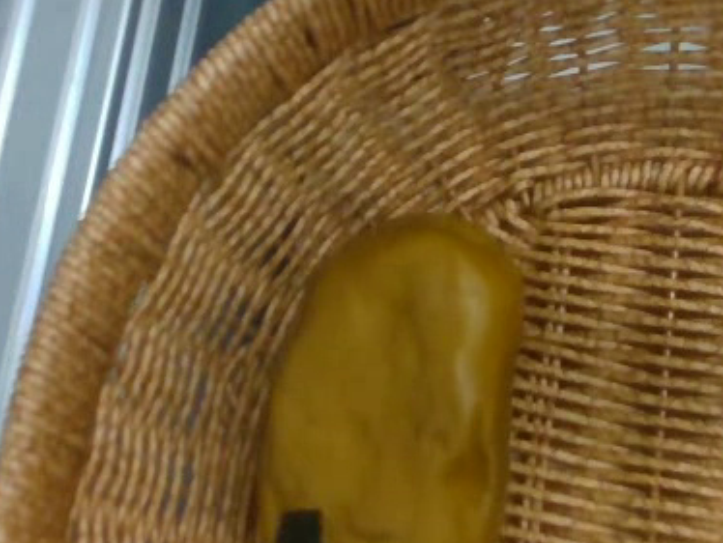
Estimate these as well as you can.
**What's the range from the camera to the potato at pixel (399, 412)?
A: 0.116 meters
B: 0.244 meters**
B: 0.244 meters

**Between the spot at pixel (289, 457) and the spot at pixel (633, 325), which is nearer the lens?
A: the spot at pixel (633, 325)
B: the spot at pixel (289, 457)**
B: the spot at pixel (289, 457)

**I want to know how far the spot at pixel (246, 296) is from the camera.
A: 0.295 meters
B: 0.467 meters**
A: 0.295 meters

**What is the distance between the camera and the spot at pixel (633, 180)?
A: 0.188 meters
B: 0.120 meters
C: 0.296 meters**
C: 0.296 meters

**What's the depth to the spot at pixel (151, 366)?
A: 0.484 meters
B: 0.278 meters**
B: 0.278 meters

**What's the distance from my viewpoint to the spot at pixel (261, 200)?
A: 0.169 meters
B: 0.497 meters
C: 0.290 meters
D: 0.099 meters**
C: 0.290 meters

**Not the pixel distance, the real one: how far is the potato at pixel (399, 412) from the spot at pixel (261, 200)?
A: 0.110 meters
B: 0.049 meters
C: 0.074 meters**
C: 0.074 meters

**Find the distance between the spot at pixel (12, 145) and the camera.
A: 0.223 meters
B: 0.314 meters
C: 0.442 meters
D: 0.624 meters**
C: 0.442 meters

